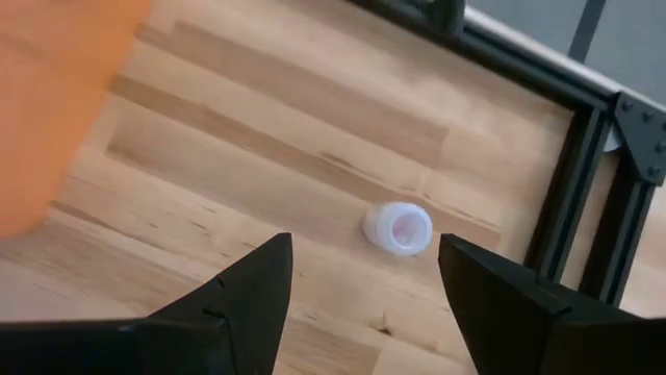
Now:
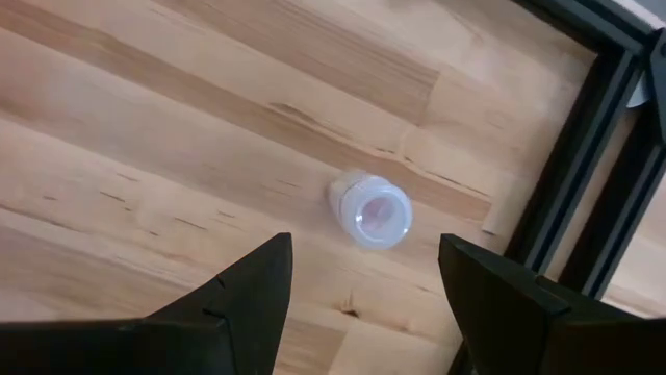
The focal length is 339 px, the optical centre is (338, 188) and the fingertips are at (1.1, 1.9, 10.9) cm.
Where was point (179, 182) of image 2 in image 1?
[248, 214]
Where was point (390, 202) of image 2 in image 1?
[415, 219]
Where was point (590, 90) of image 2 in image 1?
[572, 139]
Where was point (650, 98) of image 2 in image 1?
[622, 143]
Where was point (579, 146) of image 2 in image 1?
[568, 184]
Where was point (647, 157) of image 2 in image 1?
[630, 193]
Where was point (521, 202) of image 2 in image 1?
[527, 233]
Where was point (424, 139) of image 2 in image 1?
[438, 179]
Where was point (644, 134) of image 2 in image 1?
[624, 173]
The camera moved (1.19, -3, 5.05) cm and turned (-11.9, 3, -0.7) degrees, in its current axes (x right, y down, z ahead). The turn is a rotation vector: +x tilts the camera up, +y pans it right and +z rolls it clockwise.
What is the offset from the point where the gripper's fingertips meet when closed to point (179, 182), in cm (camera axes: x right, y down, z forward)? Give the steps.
Same point in image 1: (248, 214)
Lens distortion: small
Corrected for the turn = (248, 214) rotated by (11.9, -3, 0.7) degrees = (228, 142)
Shift in x = 228 − 179 = 49 px
Pixels from centre = 228 − 338 = -110 px
Depth = (focal length × move right − pixels from centre × move ahead) ÷ shift = (339 × 1.19 − (-110) × 5.05) ÷ 49 = (403.41 − (-555.5)) ÷ 49 = 958.91 ÷ 49 = 19.6 cm
Right of the camera = (x − centre x) × depth ÷ focal length = (179 − 338) × 19.6 ÷ 339 = -9.2 cm
Down from the camera = (y − centre y) × depth ÷ focal length = (182 − 188) × 19.6 ÷ 339 = -0.3 cm
From the fingertips = (right, down, depth) − fingertips = (-9.2, -0.3, 19.6) − (1.1, 1.9, 10.9) = (-10.3, -2.2, 8.7) cm
Would closing now pinch that exact spot? no
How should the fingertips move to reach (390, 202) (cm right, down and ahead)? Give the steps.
Same point in image 1: (415, 219)
Lens distortion: small
Corrected for the turn = (415, 219) rotated by (11.9, -3, 0.7) degrees = (397, 149)
Shift in y = 149 − 202 = -53 px
Pixels from centre = 149 − 188 = -39 px
Depth = (focal length × move down − pixels from centre × move ahead) ÷ shift = (339 × (-3) − (-39) × 5.05) ÷ (-53) = (-1017 − (-196.95)) ÷ (-53) = -820.05 ÷ (-53) = 15.5 cm
Right of the camera = (x − centre x) × depth ÷ focal length = (390 − 338) × 15.5 ÷ 339 = 2.4 cm
Down from the camera = (y − centre y) × depth ÷ focal length = (202 − 188) × 15.5 ÷ 339 = 0.6 cm
From the fingertips = (right, down, depth) − fingertips = (2.4, 0.6, 15.5) − (1.1, 1.9, 10.9) = (1.3, -1.3, 4.6) cm
Would closing now pinch that exact spot? no
